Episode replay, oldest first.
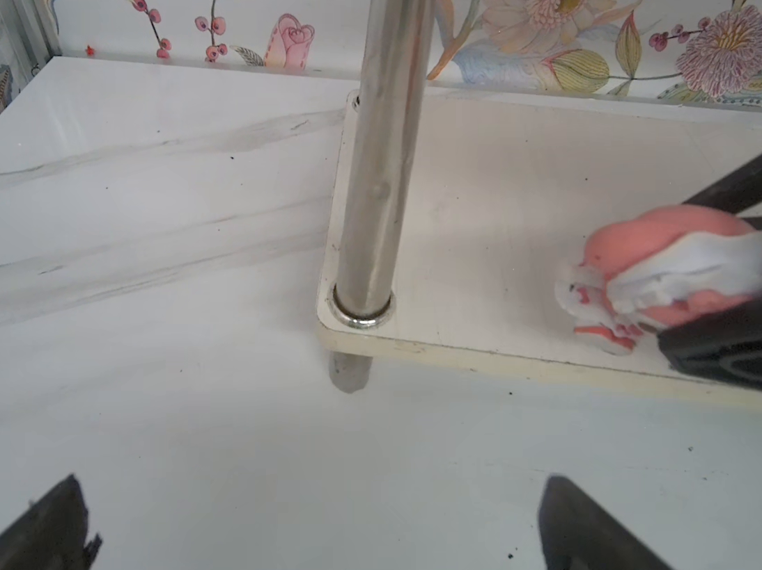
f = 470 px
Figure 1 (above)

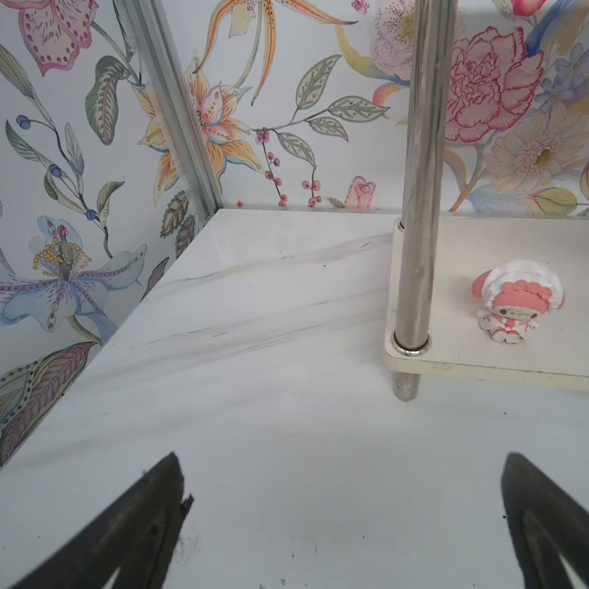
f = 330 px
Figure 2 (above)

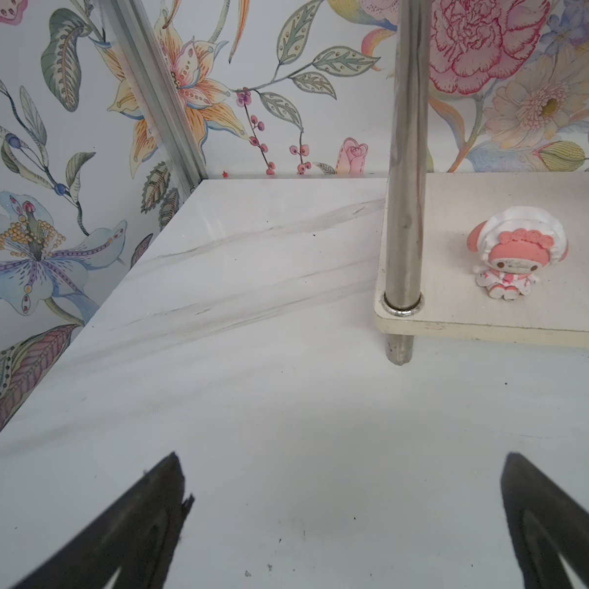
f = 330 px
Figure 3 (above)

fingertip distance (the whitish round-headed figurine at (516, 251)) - 16.8 centimetres
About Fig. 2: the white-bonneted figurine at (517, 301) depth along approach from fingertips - 14.1 centimetres
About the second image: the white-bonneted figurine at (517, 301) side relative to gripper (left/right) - right
